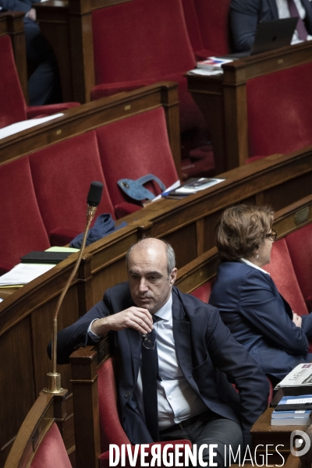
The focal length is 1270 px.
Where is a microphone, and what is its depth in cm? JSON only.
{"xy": [90, 215], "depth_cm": 385.2}
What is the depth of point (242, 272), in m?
4.24
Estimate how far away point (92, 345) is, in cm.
383.7
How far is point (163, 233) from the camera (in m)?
4.71
